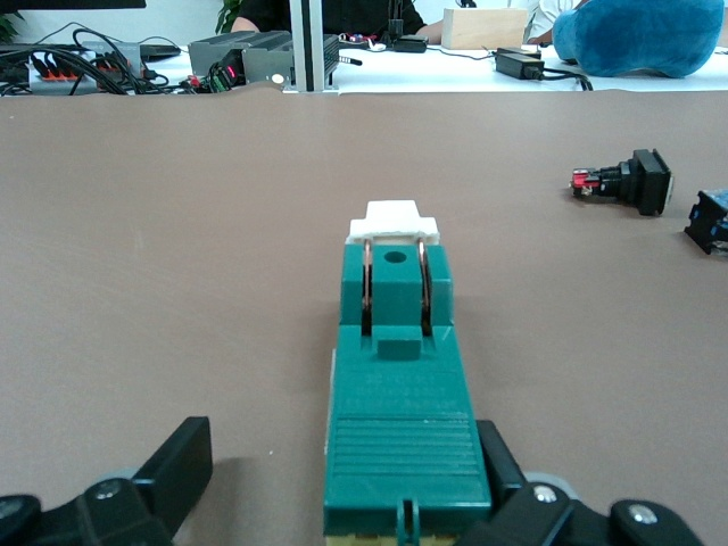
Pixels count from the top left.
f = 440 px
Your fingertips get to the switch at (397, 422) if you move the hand 1.9 cm right, 2.3 cm up and 3.4 cm back.
